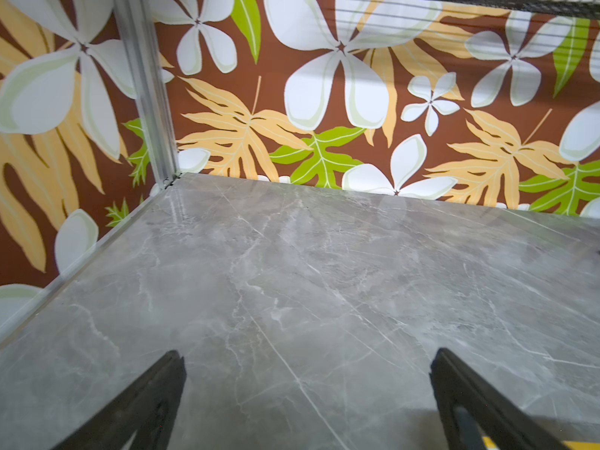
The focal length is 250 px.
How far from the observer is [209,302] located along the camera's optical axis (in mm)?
268

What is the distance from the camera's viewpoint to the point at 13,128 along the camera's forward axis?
26.3cm

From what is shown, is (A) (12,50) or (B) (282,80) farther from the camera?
(B) (282,80)

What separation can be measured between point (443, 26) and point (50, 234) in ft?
1.977

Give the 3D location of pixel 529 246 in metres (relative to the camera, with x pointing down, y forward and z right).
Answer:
(0.032, 0.389, 0.363)

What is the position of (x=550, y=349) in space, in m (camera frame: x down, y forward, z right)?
(0.118, 0.251, 0.255)

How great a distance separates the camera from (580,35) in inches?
14.49

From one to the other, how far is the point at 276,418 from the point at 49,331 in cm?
21.7

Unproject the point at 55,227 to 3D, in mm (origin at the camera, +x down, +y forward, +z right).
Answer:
(2, 318, -300)

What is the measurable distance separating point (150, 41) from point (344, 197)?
0.401m

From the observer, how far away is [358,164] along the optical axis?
0.503 m

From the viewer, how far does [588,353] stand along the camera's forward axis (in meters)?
0.249

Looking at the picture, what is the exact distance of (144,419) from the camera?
76 millimetres

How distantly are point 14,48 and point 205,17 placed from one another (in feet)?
0.799

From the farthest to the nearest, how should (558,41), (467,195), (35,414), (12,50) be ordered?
(467,195), (558,41), (12,50), (35,414)

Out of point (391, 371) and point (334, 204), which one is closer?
point (391, 371)

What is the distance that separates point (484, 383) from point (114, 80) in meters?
0.517

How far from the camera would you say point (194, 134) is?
50.1 cm

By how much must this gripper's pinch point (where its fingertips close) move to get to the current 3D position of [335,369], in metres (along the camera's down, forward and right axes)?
(0.069, 0.126, 0.029)

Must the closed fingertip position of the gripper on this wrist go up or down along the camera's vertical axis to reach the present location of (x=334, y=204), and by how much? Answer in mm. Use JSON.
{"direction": "up", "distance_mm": 83}

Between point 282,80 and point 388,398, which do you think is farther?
point 282,80

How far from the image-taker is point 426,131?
46.1 cm

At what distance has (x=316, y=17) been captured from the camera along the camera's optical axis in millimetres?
387

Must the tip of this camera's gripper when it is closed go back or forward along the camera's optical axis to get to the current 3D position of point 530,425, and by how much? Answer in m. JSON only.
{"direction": "back", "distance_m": 0.036}

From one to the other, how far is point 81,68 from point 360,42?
391 millimetres

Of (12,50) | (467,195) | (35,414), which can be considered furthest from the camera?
(467,195)

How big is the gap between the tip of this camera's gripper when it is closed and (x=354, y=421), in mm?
138
